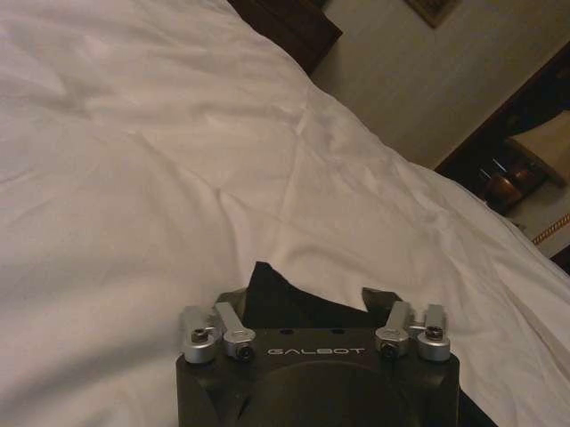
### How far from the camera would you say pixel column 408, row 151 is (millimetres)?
I'd say 3406 mm.

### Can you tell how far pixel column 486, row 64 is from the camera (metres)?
Estimated at 3.017 m.

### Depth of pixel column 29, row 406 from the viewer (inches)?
4.2 in, roughly.

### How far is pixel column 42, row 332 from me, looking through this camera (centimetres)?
About 12.0 cm from the camera.

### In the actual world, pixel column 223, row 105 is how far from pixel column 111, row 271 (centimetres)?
Approximately 30.1 cm.

